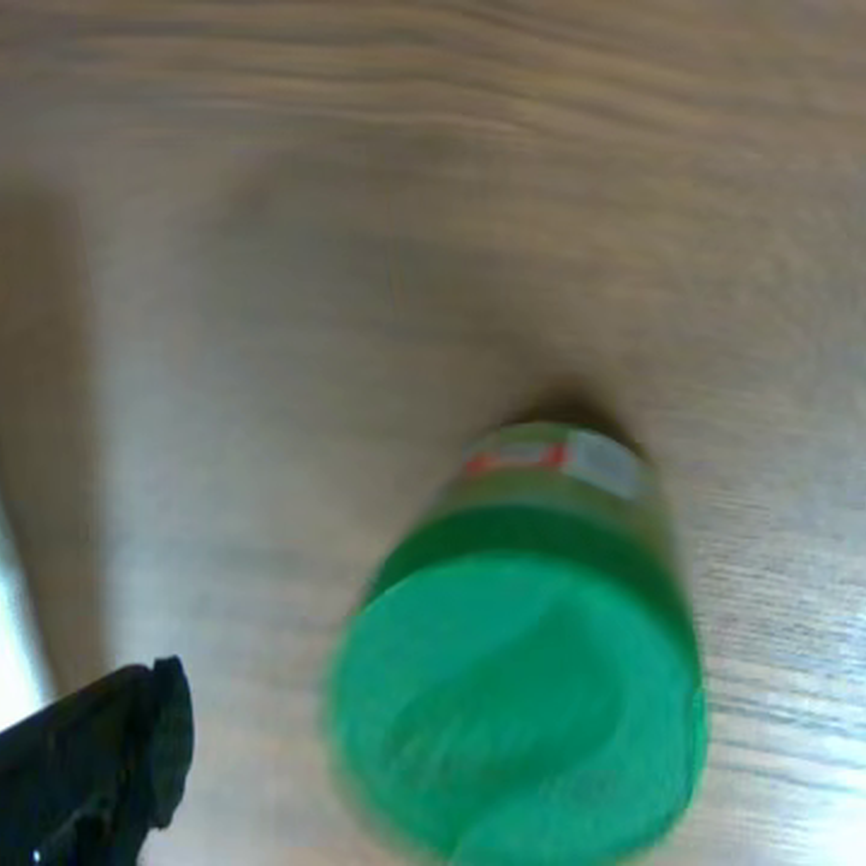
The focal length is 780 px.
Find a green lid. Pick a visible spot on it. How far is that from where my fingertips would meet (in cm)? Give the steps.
Where the fingertips would meet: at (530, 717), depth ≈ 9.5 cm
Green lid: at (515, 686), depth ≈ 12.6 cm
Forward = object depth - fingertip depth = 12.6 - 9.5 = 3.1 cm
Right of the fingertips ≈ -0.2 cm
Down from the fingertips ≈ 0.7 cm
Distance = √(forward² + right² + down²) = √(3.1² + (-0.2)² + 0.7²) = 3.2 cm
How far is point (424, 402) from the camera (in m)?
0.202
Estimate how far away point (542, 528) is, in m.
0.134
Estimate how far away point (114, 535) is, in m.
0.223
